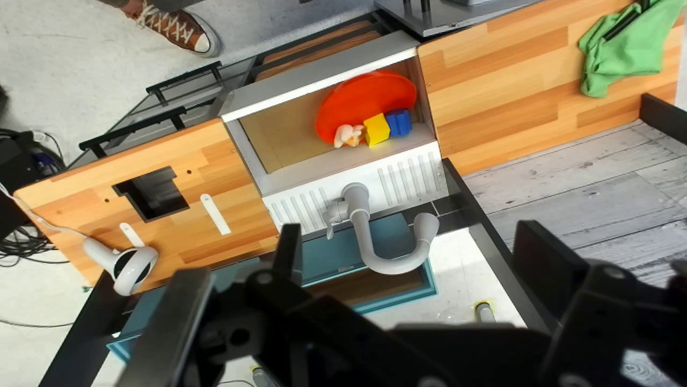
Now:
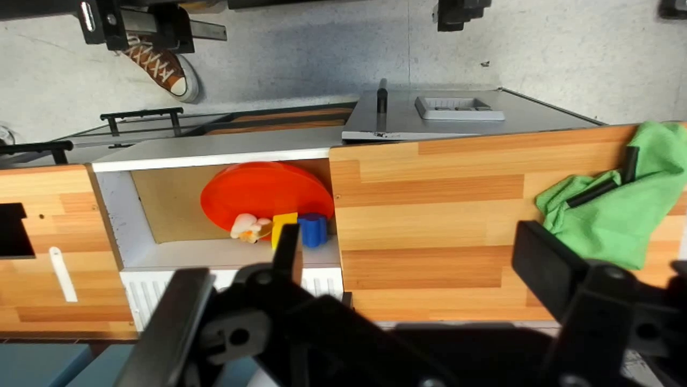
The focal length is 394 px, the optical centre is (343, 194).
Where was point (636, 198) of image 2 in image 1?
[654, 19]
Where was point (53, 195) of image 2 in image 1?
[196, 151]
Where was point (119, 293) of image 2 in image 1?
[264, 215]
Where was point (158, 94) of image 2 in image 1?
[179, 57]
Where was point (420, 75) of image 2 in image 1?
out of view
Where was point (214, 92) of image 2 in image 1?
[232, 40]
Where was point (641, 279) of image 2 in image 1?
[656, 84]
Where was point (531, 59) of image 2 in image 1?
out of view
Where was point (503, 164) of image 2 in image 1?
[551, 21]
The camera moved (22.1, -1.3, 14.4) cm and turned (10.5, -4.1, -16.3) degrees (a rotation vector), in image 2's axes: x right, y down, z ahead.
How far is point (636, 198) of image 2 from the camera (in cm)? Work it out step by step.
Match in image 1: (654, 19)
Lens distortion: small
With the camera's turn undone = (654, 19) rotated by (-10.5, 4.1, 16.3) degrees = (715, 188)
Parallax in x = 715 - 636 = 79 px
Pixels from centre = 715 - 343 = 372 px
Depth = (focal length * move right - pixels from centre * move ahead) / parallax = (394 * 22.1 - 372 * 14.4) / 79 = (8707.4 - 5356.8) / 79 = 3350.6 / 79 = 42.4 cm
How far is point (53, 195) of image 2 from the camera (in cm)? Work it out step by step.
Match in image 1: (196, 151)
Lens distortion: small
With the camera's turn undone = (196, 151) rotated by (-10.5, 4.1, 16.3) degrees = (236, 188)
Parallax in x = 236 - 53 = 183 px
Pixels from centre = 236 - 343 = -107 px
Depth = (focal length * move right - pixels from centre * move ahead) / parallax = (394 * 22.1 - (-107) * 14.4) / 183 = (8707.4 - (-1540.8)) / 183 = 10248.2 / 183 = 56.0 cm
